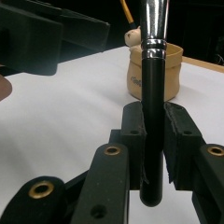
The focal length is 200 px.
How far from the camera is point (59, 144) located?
244mm

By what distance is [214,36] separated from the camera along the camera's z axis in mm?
1625

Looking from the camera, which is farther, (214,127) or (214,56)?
(214,56)

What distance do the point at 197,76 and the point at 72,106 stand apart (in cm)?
24.3

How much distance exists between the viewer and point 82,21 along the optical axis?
0.166 metres

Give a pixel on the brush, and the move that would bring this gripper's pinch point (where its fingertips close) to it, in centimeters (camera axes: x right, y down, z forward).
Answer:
(153, 84), offset (-0.4, -1.8, -2.6)

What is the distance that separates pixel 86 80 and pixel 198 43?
1243 mm

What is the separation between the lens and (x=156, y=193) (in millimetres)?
90

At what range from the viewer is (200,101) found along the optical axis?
0.990 feet

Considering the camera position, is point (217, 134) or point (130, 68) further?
point (130, 68)

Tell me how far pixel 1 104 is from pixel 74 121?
0.437ft

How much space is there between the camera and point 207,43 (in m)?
1.402

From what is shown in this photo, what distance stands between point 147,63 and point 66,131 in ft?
0.647

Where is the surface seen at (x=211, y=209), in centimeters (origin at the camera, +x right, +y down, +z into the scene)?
(3.0, 3.0, 5.8)

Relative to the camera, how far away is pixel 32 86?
387 millimetres

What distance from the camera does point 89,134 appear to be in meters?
0.254

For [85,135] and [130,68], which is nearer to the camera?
[85,135]

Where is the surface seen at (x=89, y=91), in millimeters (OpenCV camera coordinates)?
(-38, -34, 355)
